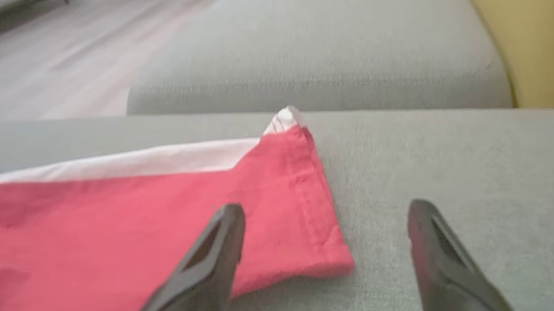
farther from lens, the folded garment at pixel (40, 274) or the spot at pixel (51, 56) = spot at pixel (51, 56)
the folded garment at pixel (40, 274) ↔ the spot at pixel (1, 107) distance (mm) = 1621
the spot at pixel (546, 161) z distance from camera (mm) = 260
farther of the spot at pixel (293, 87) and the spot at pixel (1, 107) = spot at pixel (1, 107)
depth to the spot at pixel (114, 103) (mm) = 1451
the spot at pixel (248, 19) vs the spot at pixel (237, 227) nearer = spot at pixel (237, 227)
